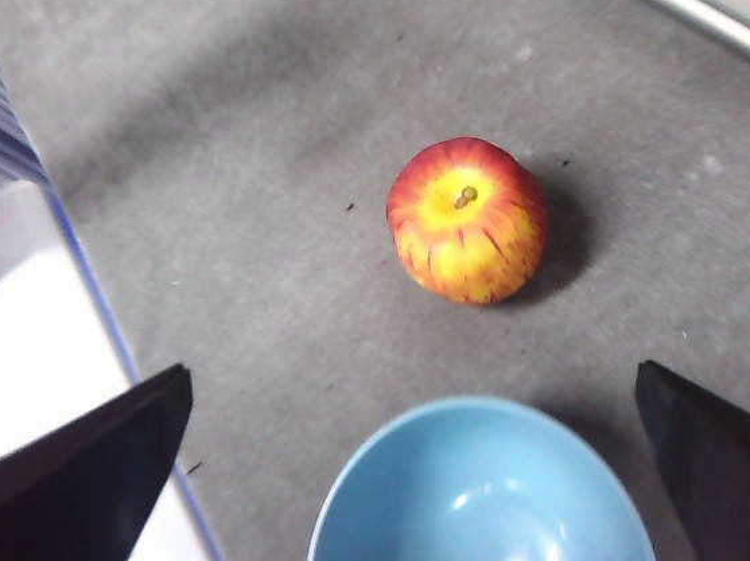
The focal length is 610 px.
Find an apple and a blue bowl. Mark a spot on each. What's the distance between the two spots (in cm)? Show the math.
Apple: pixel (466, 221), depth ≈ 25.4 cm
Blue bowl: pixel (482, 487), depth ≈ 26.3 cm
Gap in the image plane ≈ 11.5 cm
Depth gap = 26.3 - 25.4 = 0.9 cm
Total distance = √(gap in the image plane² + depth gap²) = √(11.5² + 0.9²) = 11.5 cm
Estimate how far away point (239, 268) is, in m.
0.356
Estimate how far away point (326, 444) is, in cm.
29.7
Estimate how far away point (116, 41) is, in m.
0.483
